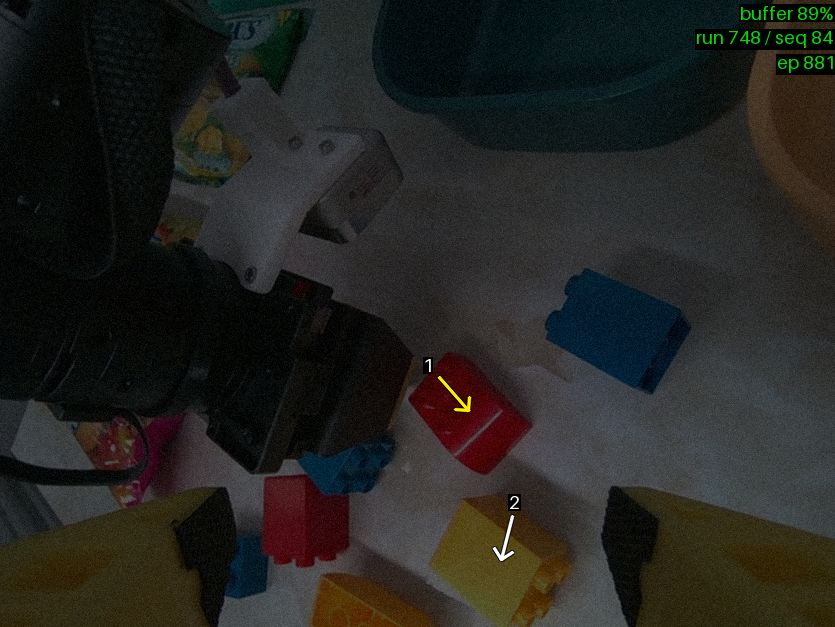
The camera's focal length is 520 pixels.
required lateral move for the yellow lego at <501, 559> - right
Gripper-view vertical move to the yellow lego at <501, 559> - down
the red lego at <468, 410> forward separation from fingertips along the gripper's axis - 11.7cm
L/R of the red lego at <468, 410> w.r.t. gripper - right
